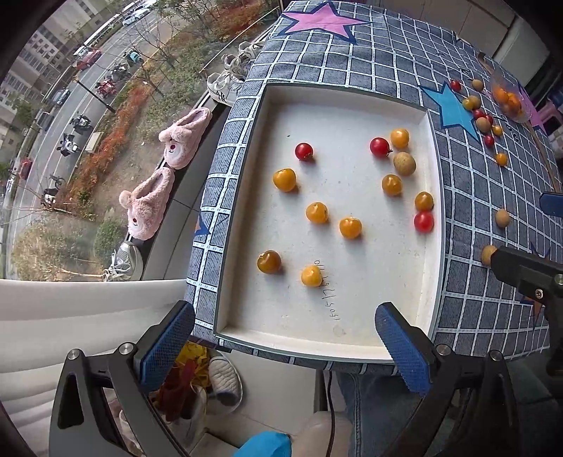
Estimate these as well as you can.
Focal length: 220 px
[request] What's the depth to the spot at pixel (216,236)?
[reply] around 23.5 cm
[request] Find the depth of the spot at pixel (233,364).
[reply] around 72.7 cm
[request] What's nearer the camera in this picture, the spot at pixel (235,383) or the spot at pixel (126,311)?
[reply] the spot at pixel (126,311)
[request] Checking: how far is the spot at pixel (126,311) from the spot at pixel (173,220)?
[reply] around 44.2 cm
